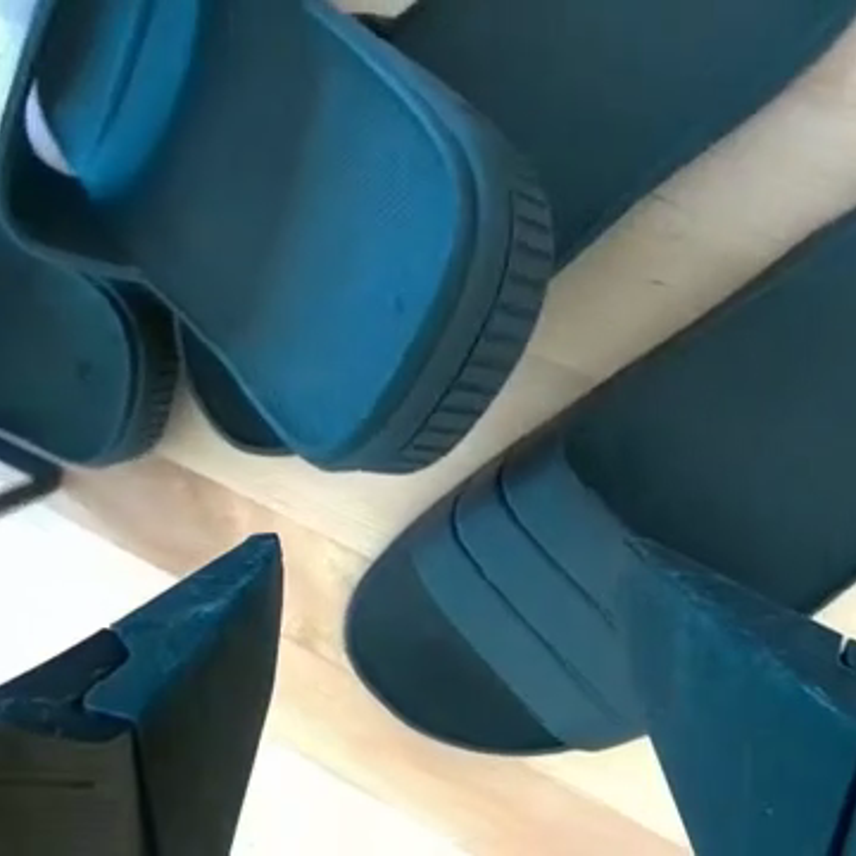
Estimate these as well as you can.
> How far in front of the end effector tip, along its axis, is the black slide at column 785, row 441? No need to be exact. Spell it out.
eleven centimetres
> State the lateral offset of the black slide at column 785, row 441 with respect to the gripper tips. No need to be exact. Spell it out.
right eleven centimetres
